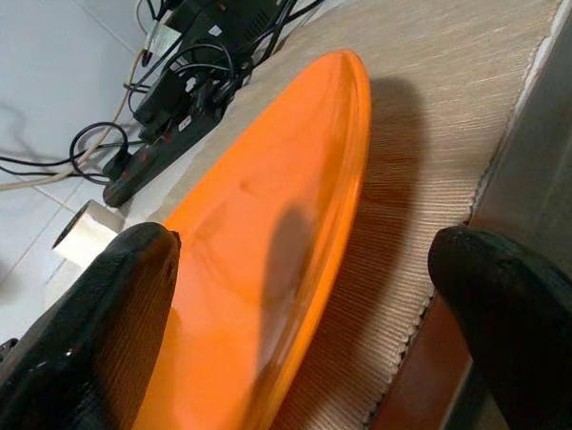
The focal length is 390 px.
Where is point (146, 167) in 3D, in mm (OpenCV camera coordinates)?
(-185, -63, 498)

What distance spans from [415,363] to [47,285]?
65.1 centimetres

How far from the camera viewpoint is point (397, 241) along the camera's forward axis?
12.8 centimetres

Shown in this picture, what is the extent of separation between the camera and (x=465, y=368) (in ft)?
0.293

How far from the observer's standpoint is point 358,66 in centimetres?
15.2

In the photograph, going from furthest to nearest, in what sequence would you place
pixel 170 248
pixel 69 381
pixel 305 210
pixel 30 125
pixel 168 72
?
pixel 30 125 → pixel 168 72 → pixel 305 210 → pixel 170 248 → pixel 69 381

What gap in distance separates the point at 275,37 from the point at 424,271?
360 millimetres

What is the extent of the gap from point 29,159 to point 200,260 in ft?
1.737

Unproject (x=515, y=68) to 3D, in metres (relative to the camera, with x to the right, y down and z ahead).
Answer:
(0.082, -0.052, 0.136)

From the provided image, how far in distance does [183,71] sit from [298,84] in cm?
30.1

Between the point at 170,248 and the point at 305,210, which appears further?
the point at 305,210

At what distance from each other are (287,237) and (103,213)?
40.3cm

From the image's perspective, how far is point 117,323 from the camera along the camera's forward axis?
0.210ft

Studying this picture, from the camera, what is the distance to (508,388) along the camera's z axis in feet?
0.242

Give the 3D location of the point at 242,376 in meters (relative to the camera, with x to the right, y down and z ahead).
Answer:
(-0.015, 0.055, 0.131)

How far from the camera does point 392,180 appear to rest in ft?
0.486

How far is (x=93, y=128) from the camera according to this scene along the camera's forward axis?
62.7cm

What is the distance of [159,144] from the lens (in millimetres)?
474

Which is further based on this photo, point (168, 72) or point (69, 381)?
point (168, 72)

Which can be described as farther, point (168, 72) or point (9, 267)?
point (9, 267)

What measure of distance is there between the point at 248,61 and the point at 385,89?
0.287m

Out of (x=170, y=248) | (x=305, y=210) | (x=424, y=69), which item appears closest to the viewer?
(x=170, y=248)

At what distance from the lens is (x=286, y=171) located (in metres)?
0.186
